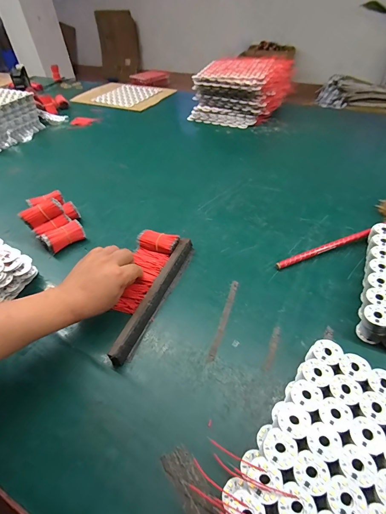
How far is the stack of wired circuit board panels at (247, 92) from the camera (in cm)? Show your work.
Opposite edges: (192, 87), (293, 87)
Physical size ≈ 32.6 cm
Size in the image = 293 - 192 = 101 px
Focal length ≈ 290 px
Distance from the camera = focal length · physical size / size in the image = 290 · 32.6 / 101 = 93.6 cm
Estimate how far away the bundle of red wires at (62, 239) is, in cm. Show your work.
Opposite edges: (45, 246), (82, 227)
Physical size ≈ 7.8 cm
Size in the image = √((82 - 45)² + (246 - 227)²) = 42 px
Distance from the camera = focal length · physical size / size in the image = 290 · 7.8 / 42 = 53.9 cm
